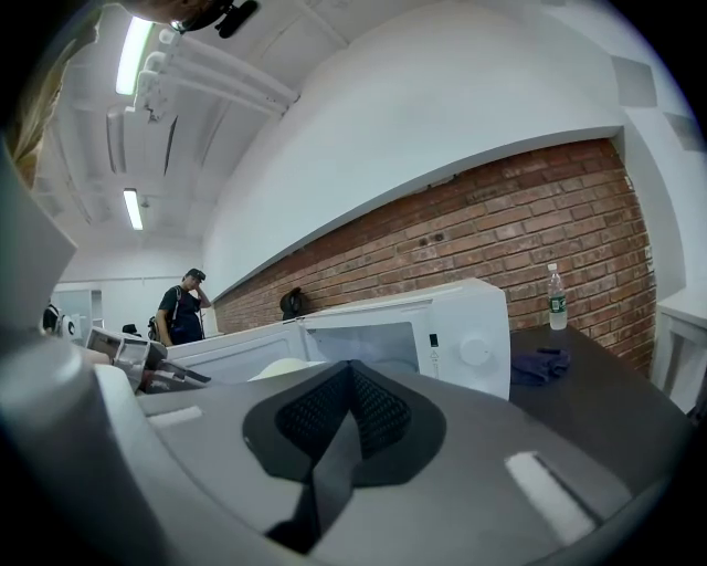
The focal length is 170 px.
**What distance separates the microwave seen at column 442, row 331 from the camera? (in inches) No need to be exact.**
About 9 inches.

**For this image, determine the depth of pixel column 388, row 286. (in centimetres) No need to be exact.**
About 81 centimetres.

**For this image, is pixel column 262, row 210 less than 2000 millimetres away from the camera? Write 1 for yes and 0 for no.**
1

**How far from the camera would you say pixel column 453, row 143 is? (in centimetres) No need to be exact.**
About 47 centimetres.

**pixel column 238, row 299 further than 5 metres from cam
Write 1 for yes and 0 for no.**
0

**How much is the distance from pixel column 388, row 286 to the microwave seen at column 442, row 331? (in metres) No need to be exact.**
About 0.59 metres.

